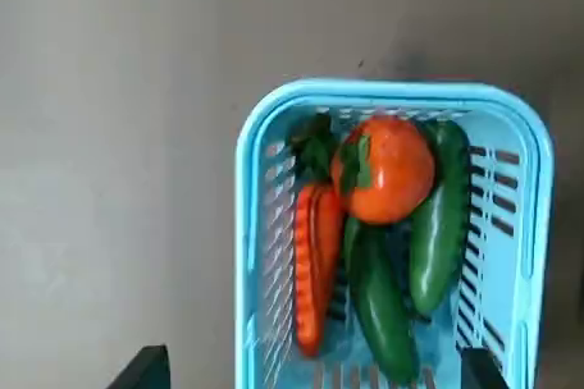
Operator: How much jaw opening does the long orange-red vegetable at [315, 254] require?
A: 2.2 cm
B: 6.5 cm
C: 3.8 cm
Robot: C
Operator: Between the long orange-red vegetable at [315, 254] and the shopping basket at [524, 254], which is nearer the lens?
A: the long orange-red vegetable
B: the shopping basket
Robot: B
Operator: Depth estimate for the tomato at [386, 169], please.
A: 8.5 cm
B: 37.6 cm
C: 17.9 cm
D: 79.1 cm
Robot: B
